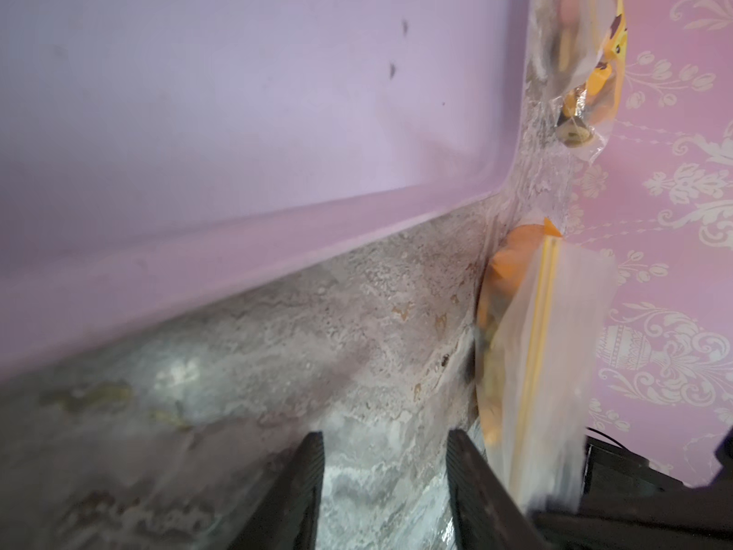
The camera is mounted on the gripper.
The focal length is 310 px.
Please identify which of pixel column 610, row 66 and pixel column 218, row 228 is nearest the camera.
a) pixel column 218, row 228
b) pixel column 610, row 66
a)
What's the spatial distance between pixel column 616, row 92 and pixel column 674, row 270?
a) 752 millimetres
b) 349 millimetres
b)
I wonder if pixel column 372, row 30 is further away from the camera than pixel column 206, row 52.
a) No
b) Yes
b)
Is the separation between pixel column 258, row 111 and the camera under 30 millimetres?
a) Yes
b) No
b)
